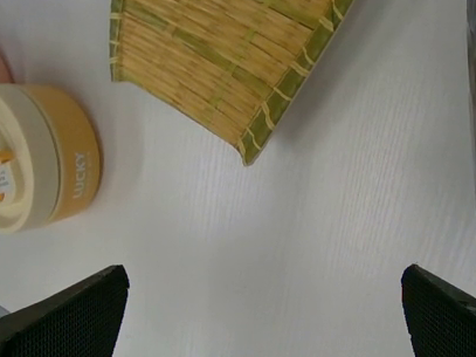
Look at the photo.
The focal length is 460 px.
Q1. Should you shift left or right to be lined up with the woven bamboo tray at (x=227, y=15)?
A1. Left

Q2. Would the hand remain short of the woven bamboo tray following a 0.099 metres forward move along its axis?
A2. Yes

